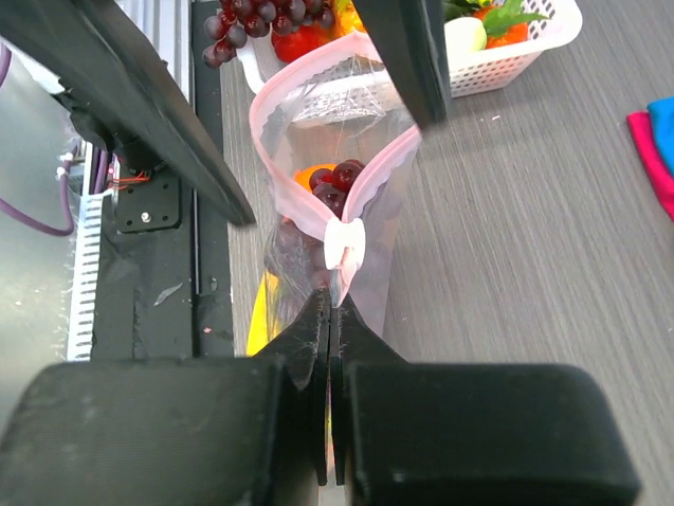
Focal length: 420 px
what is distance of the basket at (534, 48) to the camera
A rough figure will do.
Answer: Its depth is about 404 mm.
what is distance of the little white slider at (344, 245) to the camera
A rough figure will do.
Answer: Its depth is about 122 mm.
what is distance of the point at (577, 101) to the camera
A rough figure will do.
Answer: Its depth is about 505 mm.
